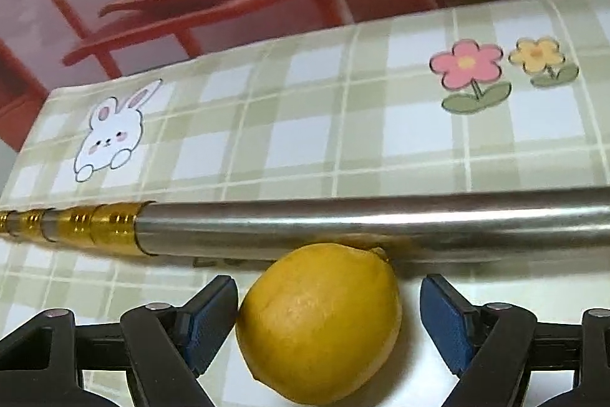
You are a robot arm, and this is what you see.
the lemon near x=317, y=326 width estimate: 59mm.
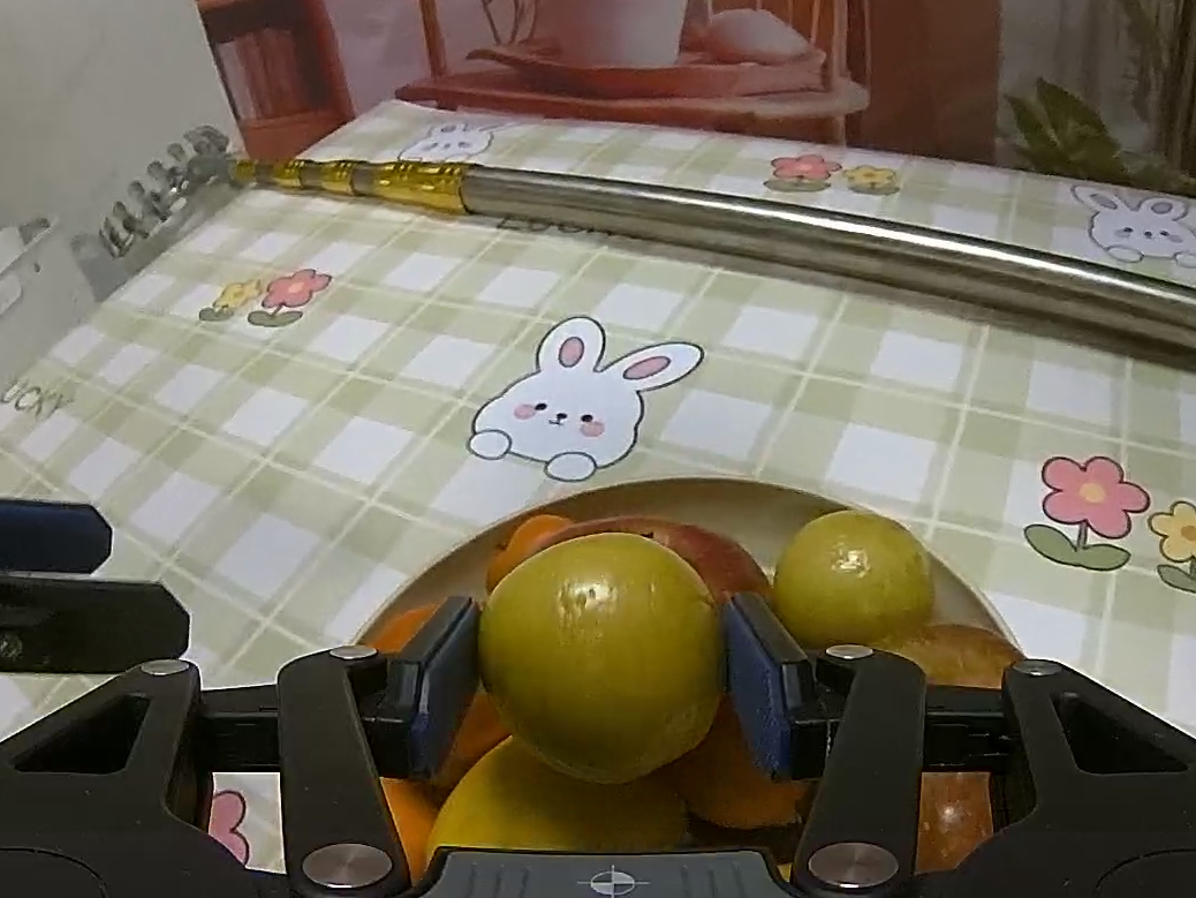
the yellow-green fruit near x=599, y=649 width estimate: 39mm.
